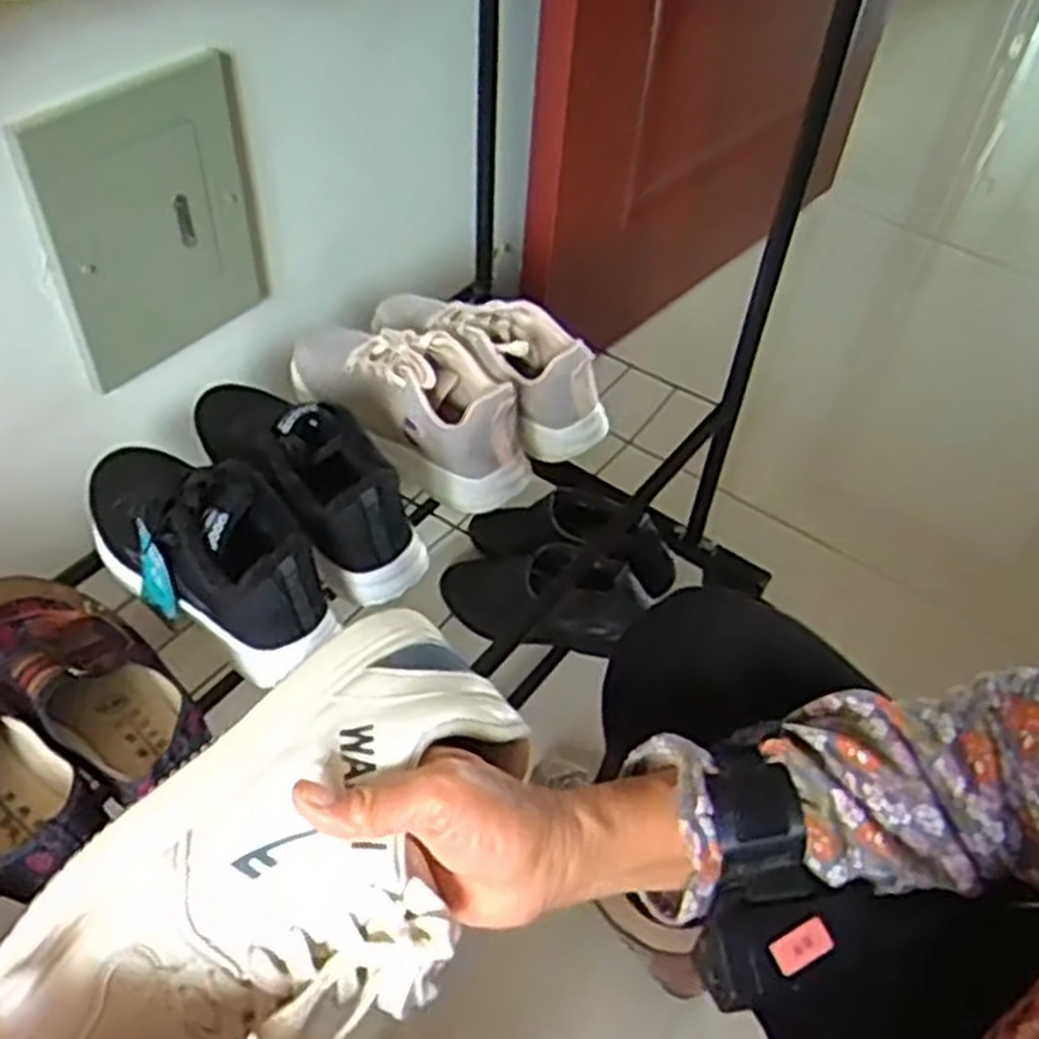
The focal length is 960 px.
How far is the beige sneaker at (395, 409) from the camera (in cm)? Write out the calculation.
Edges: (315, 331), (523, 490)
Physical size across the line of sight ≈ 22.4 cm
Apparent size = √((523 - 315)² + (490 - 331)²) = 262 px
Depth = focal length × physical size / apparent size = 960 × 22.4 / 262 = 82.1 cm
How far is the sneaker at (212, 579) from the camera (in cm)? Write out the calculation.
Edges: (110, 451), (311, 654)
Physical size across the line of sight ≈ 20.6 cm
Apparent size = √((311 - 110)² + (654 - 451)²) = 286 px
Depth = focal length × physical size / apparent size = 960 × 20.6 / 286 = 69.1 cm
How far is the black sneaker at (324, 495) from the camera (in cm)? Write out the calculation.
Edges: (222, 384), (420, 581)
Physical size across the line of sight ≈ 21.5 cm
Apparent size = √((420 - 222)² + (581 - 384)²) = 279 px
Depth = focal length × physical size / apparent size = 960 × 21.5 / 279 = 74.0 cm
